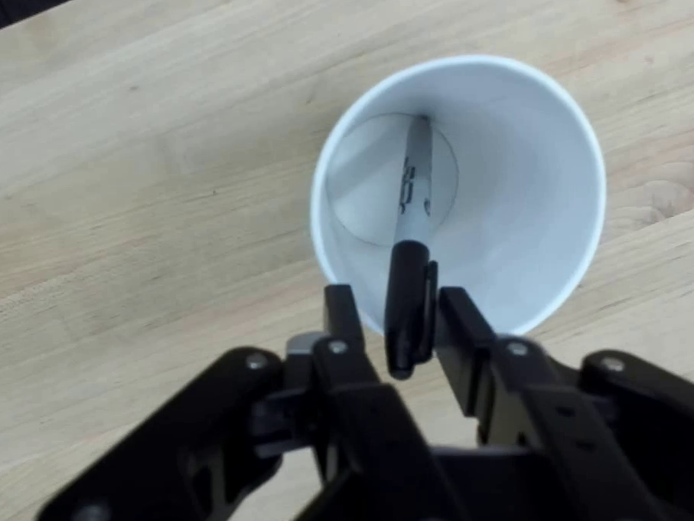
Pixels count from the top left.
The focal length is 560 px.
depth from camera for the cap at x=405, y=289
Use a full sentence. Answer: From the lens, the cap at x=405, y=289 is about 175 mm away.
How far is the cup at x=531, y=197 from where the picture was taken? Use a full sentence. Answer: As far as I can tell, the cup at x=531, y=197 is 197 mm from the camera.
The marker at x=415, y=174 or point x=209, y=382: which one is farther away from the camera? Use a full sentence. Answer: Of the marker at x=415, y=174 and point x=209, y=382, the more distant from the viewpoint is the marker at x=415, y=174.
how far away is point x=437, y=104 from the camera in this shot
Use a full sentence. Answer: Point x=437, y=104 sits 223 mm from the camera.
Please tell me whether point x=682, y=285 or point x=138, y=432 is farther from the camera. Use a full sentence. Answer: Between point x=682, y=285 and point x=138, y=432, the object deeper in the scene is point x=682, y=285.
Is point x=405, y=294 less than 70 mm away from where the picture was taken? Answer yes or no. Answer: no
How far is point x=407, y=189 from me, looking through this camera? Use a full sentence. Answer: Point x=407, y=189 has a depth from the camera of 211 mm.
